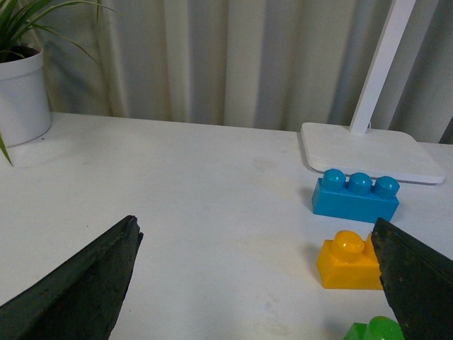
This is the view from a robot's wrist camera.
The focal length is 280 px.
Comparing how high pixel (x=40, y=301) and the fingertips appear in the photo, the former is lower.
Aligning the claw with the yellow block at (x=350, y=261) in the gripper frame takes 10.6 centimeters to the right and 13.5 centimeters down.
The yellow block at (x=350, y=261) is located 20.3 centimeters from the end effector's fingertips.
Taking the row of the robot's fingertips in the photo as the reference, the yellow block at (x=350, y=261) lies below it.
